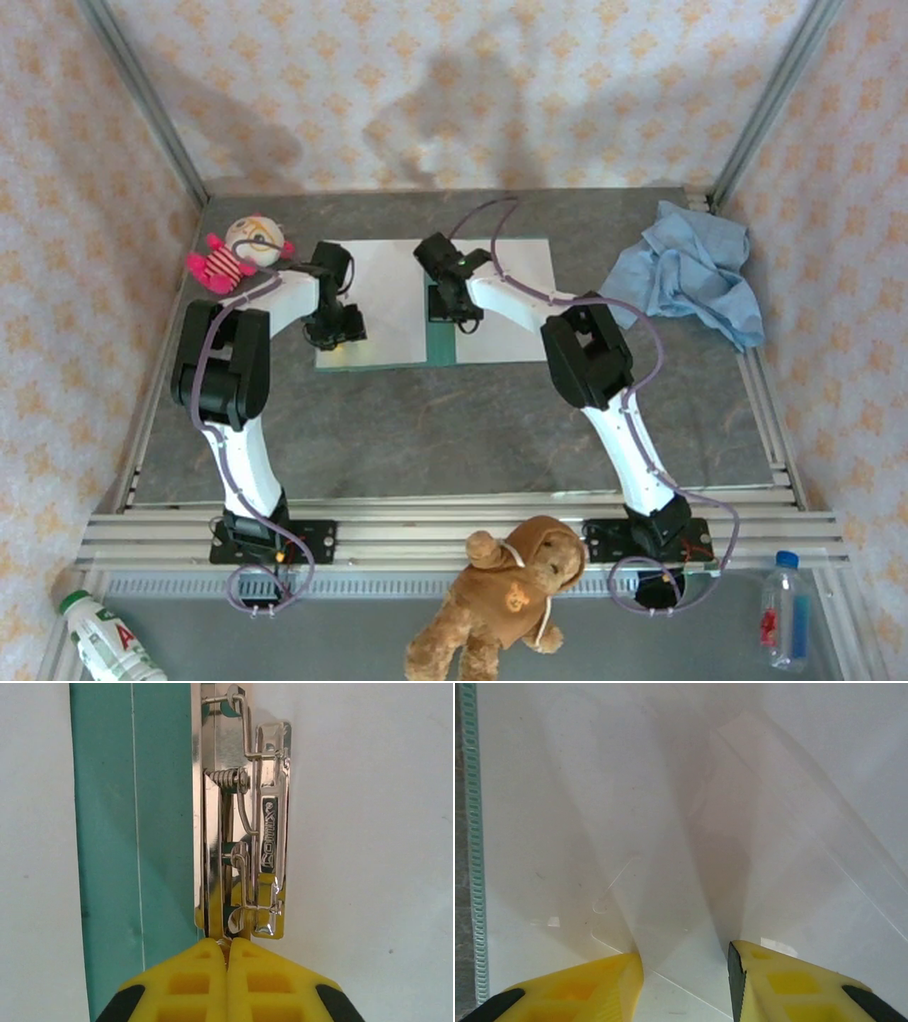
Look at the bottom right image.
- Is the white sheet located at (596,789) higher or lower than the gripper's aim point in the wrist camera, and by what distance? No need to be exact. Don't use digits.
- Two inches up
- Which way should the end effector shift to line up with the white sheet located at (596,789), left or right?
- Left
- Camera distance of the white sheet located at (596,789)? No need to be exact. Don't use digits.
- Three inches
